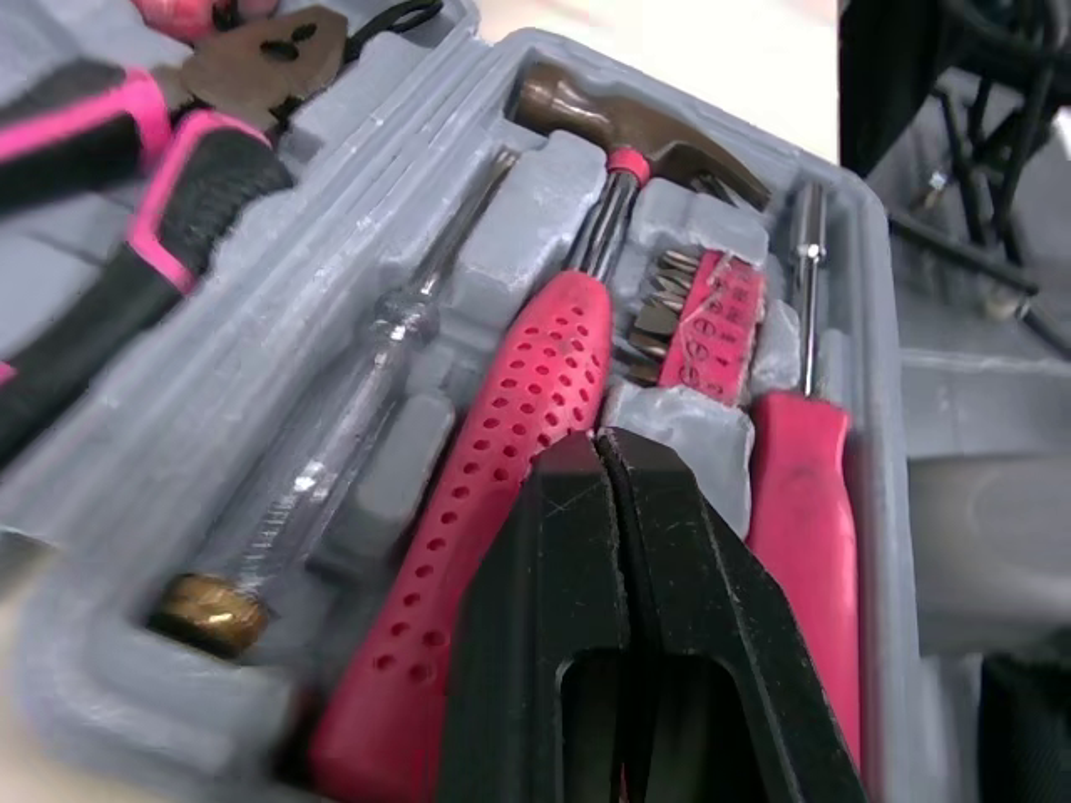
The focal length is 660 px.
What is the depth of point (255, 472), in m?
0.105
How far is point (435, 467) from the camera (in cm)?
11.9
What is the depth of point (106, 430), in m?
0.095
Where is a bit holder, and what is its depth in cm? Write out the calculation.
Position in the image: (703, 318)
Edge pixels: (682, 316), (754, 337)
Apparent span = √((754 - 682)² + (337 - 316)²) = 75 px
Real span ≈ 1.7 cm
Depth = focal length × real span / apparent span = 660 × 1.7 / 75 = 15.0 cm
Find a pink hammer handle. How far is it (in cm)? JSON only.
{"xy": [536, 404], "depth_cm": 12.0}
